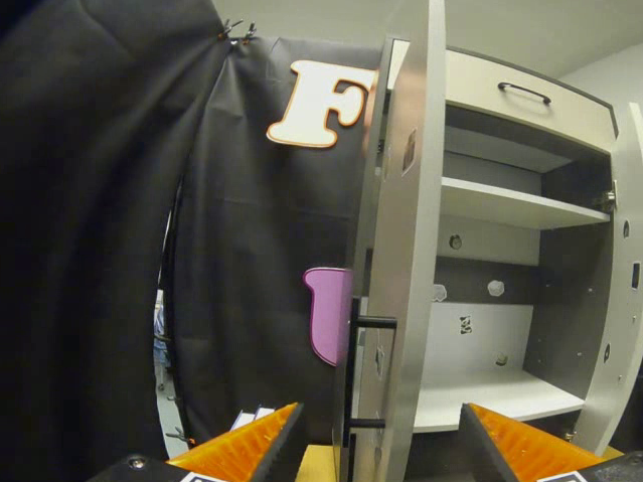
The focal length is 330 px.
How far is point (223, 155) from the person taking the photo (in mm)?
783

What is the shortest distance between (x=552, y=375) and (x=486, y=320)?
0.755 ft

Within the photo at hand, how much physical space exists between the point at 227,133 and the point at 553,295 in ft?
3.070

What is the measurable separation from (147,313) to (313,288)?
0.410 m

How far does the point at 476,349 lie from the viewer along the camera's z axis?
66.9 centimetres

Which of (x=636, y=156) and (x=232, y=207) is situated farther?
(x=232, y=207)

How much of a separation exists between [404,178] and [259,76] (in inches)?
30.39

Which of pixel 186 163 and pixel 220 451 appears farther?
pixel 186 163

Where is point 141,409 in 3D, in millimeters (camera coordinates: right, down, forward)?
(-460, 426, 584)

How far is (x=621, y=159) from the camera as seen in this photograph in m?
0.398

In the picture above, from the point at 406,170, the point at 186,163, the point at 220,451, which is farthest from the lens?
the point at 186,163

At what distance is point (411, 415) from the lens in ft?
0.602

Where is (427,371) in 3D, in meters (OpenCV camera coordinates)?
(0.240, 0.350, 0.668)

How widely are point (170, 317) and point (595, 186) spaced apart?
102.3 centimetres

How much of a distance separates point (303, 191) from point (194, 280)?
35.9cm

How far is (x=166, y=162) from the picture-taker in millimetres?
672

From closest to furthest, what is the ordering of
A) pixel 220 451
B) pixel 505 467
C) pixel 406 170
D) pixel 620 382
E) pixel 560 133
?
pixel 505 467 → pixel 220 451 → pixel 406 170 → pixel 620 382 → pixel 560 133

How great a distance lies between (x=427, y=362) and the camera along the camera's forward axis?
67.0cm

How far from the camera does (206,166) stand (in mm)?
762

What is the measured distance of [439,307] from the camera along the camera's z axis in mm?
678

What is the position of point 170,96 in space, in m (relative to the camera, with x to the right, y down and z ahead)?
(-0.372, -0.388, 0.632)

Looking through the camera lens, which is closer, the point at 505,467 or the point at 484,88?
the point at 505,467

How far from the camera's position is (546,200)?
1.507ft
